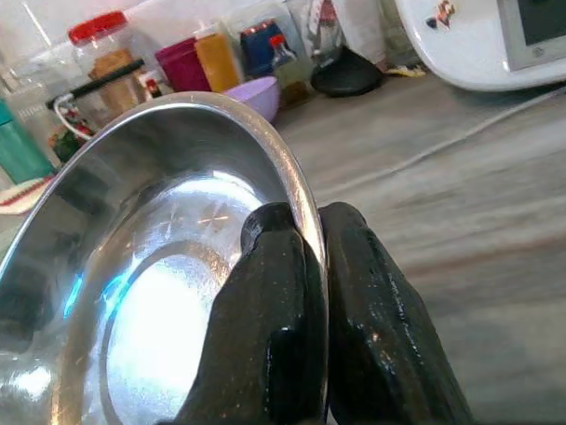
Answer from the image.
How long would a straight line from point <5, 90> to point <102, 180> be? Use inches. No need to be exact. That's roughly 35 inches.
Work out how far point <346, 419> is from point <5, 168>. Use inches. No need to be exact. About 32 inches apart.
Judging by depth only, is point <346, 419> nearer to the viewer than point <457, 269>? Yep
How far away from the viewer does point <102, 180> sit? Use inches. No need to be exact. It's 7 inches away.
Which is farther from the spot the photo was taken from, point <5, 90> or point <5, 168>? Point <5, 90> sits farther back.
